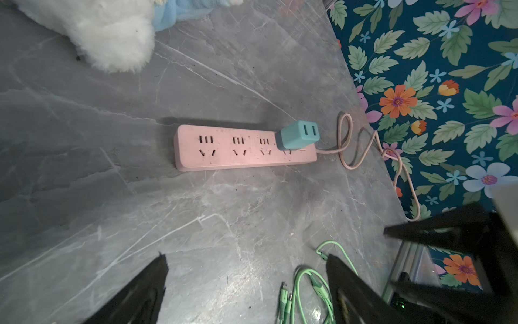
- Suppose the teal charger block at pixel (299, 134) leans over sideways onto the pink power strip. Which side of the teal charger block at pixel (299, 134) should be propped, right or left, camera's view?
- left
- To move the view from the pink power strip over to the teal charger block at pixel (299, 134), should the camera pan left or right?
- right
